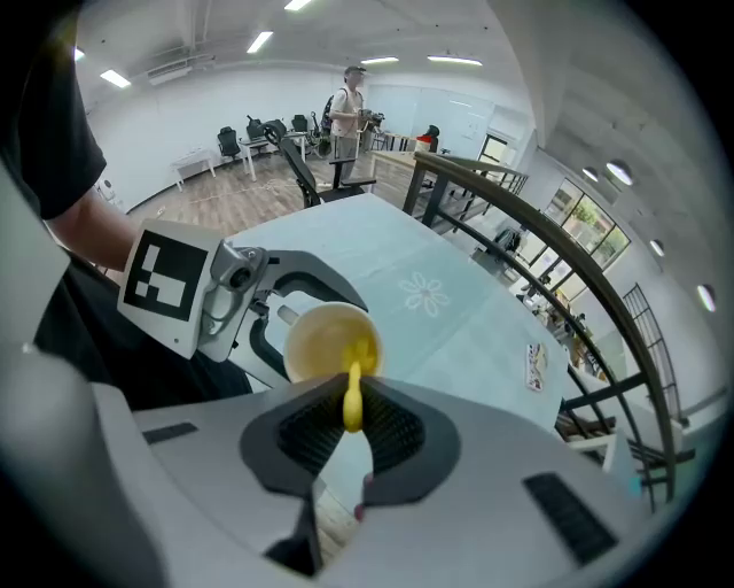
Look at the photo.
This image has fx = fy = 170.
Camera distance of the point seen at 353,403? Measure in millimetres. Reply in plain English.
Answer:
Depth: 93 millimeters.
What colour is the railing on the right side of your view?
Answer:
The railing is dark, a brownish black.
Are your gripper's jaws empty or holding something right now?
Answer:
They are holding something between their tips.
For this image, determine the depth of the surface at 317,441. Measure in millimetres. Reply in plain English.
Answer:
The surface at 317,441 sits about 73 millimeters away.
how much deeper in the frame is the surface at 294,199 than the cup seen at 327,341
Measure in millimetres. Reply in plain English.
Answer:
2238 millimeters.
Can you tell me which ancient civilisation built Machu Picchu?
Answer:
The Inca
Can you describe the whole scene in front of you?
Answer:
My gripper is holding a yellow item over a cup, while a second gripper with a black-and-white marker holds the cup beside a pale blue table. Someone in dark clothing is close by on the left, and another person stands further back in a bright room with office chairs and desks. A railing on the right overlooks a lower area with large windows.
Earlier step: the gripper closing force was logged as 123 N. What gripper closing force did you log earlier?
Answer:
I logged a closing force of 123 N.
